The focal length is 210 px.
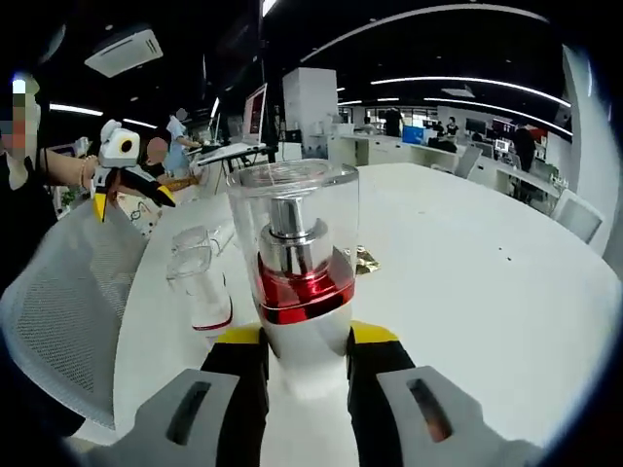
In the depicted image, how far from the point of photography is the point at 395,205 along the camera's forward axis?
1.505 ft

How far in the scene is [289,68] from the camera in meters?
3.74

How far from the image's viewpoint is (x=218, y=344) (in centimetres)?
7.8

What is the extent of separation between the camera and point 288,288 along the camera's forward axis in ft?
0.23

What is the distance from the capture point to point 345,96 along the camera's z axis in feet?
15.78

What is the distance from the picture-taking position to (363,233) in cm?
35.7

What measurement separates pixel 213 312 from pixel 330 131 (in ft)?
13.53

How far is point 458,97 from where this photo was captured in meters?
3.53

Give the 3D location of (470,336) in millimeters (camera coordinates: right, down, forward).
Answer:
(173, 109, 148)

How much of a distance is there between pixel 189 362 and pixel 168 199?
0.27 meters

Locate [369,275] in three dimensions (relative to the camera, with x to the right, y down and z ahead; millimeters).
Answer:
(80, 54, 258)

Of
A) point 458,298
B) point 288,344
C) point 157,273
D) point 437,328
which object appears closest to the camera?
point 288,344

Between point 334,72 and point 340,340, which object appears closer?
point 340,340

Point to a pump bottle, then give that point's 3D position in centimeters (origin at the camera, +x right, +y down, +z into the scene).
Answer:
(295, 261), at (-0.4, 0.9, 6.5)

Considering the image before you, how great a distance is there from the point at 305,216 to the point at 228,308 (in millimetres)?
84

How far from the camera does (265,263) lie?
6.8cm

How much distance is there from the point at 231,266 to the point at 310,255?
263 mm

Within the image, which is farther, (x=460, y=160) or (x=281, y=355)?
(x=460, y=160)
